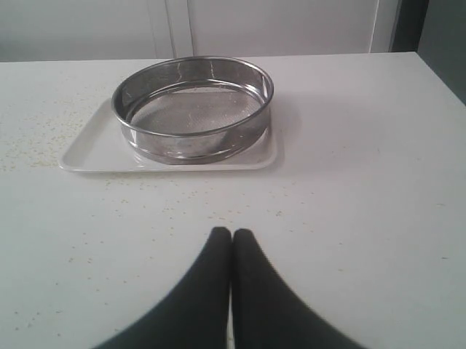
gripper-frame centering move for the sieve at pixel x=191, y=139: left: 4.0 centimeters; down: 4.1 centimeters
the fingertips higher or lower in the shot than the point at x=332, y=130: lower
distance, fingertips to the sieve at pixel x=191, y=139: 26.8 centimeters
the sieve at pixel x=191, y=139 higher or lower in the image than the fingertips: higher
